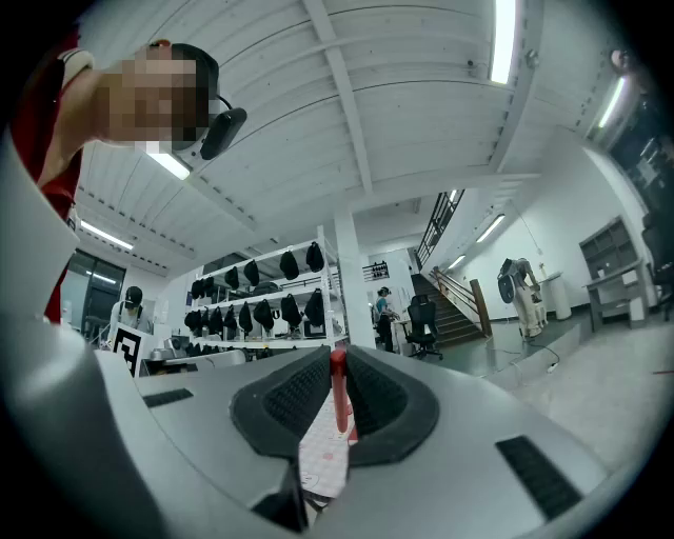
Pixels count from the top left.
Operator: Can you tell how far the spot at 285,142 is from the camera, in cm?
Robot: 140.4 cm
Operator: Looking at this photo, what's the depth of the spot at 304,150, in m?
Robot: 1.527 m
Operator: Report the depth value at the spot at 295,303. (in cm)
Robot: 123.6 cm
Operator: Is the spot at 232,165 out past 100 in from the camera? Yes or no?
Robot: no
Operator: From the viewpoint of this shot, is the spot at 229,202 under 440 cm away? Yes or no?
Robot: yes
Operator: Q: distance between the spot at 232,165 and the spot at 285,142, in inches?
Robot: 28.5 in
